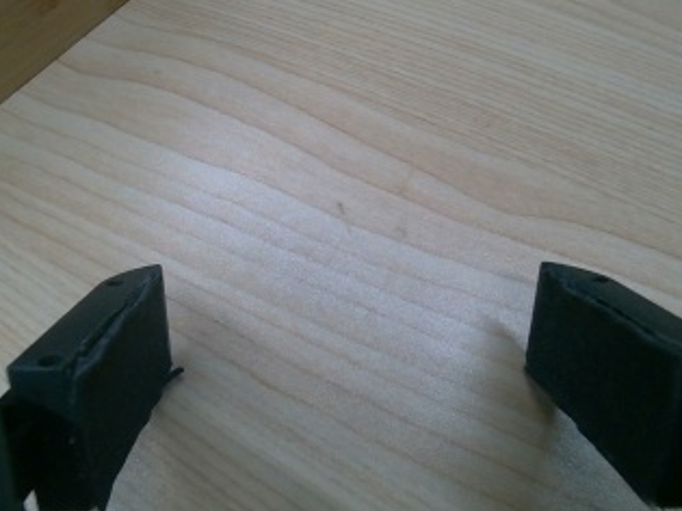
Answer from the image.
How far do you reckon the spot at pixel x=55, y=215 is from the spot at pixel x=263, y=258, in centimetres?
~6 cm
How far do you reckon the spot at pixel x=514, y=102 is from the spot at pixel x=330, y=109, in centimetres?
~6 cm
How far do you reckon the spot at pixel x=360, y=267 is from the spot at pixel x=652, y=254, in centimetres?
~7 cm
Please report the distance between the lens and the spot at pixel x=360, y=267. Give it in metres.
~0.11 m
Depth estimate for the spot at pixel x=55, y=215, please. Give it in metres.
~0.12 m
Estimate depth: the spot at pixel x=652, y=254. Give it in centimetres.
~12 cm
